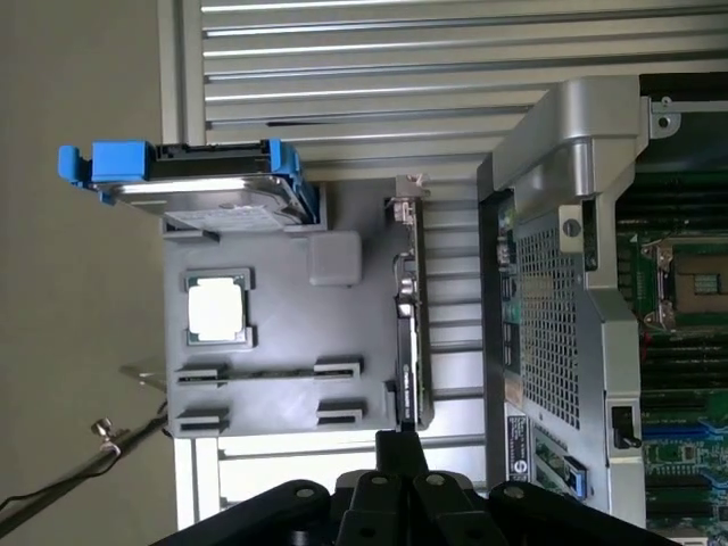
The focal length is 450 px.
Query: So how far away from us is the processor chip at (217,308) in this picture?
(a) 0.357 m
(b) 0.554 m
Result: (a)
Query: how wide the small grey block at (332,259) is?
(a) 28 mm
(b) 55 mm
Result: (a)
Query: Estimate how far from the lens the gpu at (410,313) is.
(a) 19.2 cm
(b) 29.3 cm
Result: (b)
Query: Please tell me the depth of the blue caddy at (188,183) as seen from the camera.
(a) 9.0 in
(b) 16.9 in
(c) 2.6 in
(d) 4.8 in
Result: (a)
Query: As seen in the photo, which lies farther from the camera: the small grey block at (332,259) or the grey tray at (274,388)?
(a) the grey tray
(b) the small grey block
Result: (a)
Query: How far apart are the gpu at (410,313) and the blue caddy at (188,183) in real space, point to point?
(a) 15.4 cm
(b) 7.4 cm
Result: (a)
